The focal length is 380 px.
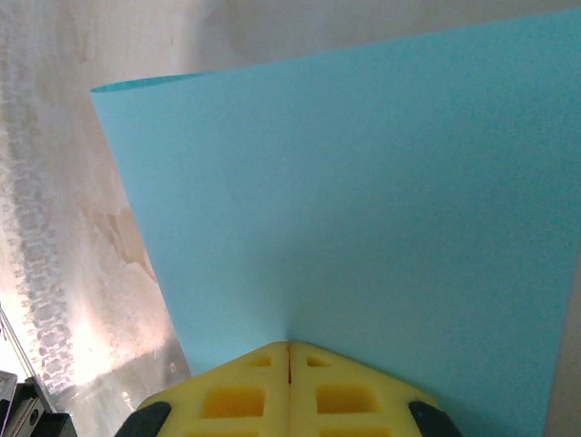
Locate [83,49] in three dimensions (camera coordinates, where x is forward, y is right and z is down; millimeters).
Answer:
(152, -85, -70)

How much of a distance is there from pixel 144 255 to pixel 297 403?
10.6cm

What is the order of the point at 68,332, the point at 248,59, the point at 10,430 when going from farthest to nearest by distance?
the point at 68,332
the point at 10,430
the point at 248,59

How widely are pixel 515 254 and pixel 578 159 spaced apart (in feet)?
0.05

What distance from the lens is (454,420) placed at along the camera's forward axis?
0.222ft

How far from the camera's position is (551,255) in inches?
2.02

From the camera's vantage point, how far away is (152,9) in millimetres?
110

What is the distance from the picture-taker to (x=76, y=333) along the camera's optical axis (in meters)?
0.26

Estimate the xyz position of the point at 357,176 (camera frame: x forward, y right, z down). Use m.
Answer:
(0.068, 0.012, -0.008)

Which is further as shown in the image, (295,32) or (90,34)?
(90,34)

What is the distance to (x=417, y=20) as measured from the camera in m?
0.06

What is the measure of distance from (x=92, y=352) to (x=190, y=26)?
220 mm

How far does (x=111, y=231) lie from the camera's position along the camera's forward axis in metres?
0.17

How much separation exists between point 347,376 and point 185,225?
0.208ft

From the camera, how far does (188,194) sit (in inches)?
4.13

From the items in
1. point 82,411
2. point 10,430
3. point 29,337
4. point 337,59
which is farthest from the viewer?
point 29,337

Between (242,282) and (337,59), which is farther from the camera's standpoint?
(242,282)

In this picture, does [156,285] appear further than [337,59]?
Yes

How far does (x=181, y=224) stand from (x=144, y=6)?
0.07 metres

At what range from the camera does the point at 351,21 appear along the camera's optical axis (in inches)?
2.59

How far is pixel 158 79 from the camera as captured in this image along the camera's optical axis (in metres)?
0.10

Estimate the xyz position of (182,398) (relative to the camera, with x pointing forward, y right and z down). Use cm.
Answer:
(6.5, -1.9, 3.1)

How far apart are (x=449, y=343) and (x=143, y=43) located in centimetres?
11.9
